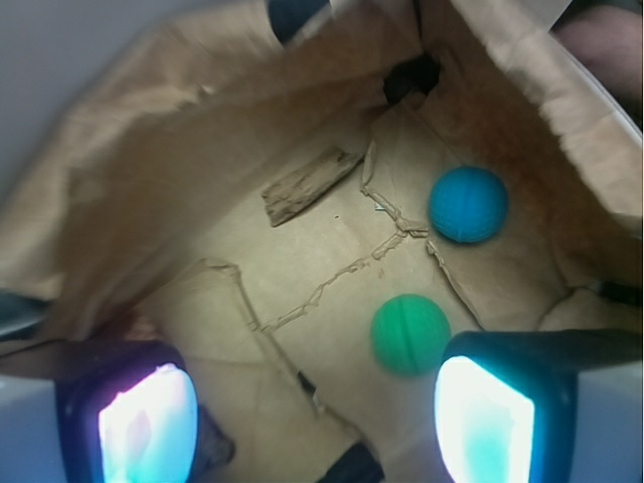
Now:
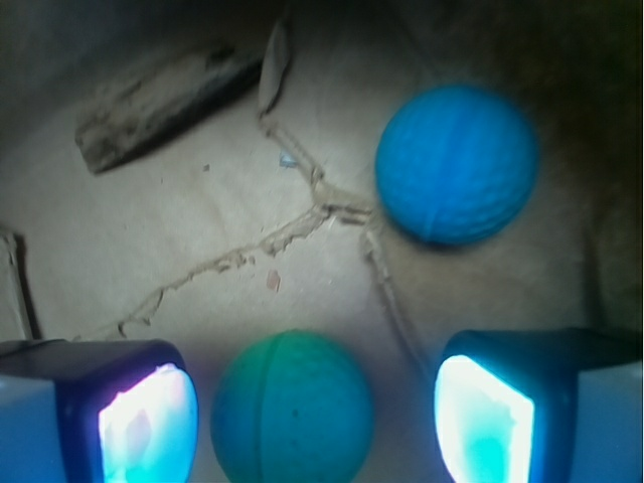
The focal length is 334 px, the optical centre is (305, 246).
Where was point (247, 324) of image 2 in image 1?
[370, 297]
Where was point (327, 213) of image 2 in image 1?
[405, 234]
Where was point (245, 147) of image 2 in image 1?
[355, 203]
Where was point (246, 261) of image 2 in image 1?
[365, 264]
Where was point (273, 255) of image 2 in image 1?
[379, 259]
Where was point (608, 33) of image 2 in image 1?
[537, 137]
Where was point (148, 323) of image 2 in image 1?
[317, 304]
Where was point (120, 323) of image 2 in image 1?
[302, 306]
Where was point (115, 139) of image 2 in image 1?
[291, 208]
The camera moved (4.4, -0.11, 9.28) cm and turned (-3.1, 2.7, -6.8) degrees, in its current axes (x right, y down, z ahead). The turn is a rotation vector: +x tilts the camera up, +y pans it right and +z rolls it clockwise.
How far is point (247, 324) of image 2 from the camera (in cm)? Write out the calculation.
Same point in image 1: (370, 297)
Lens distortion: small
With the camera's turn undone = (370, 297) rotated by (3.1, -2.7, 6.8) degrees = (348, 285)
Disparity in x = 348 - 247 = 101 px
Pixels from centre = 348 - 305 = 43 px
Depth = (focal length * move right - pixels from centre * move ahead) / disparity = (334 * 4.4 - 43 * 9.28) / 101 = (1469.6 - 399.04) / 101 = 1070.56 / 101 = 10.6 cm
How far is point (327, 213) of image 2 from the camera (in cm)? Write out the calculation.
Same point in image 1: (405, 234)
Lens distortion: small
With the camera's turn undone = (405, 234) rotated by (3.1, -2.7, 6.8) degrees = (390, 227)
Disparity in x = 390 - 327 = 63 px
Pixels from centre = 390 - 305 = 85 px
Depth = (focal length * move right - pixels from centre * move ahead) / disparity = (334 * 4.4 - 85 * 9.28) / 63 = (1469.6 - 788.8) / 63 = 680.8 / 63 = 10.8 cm
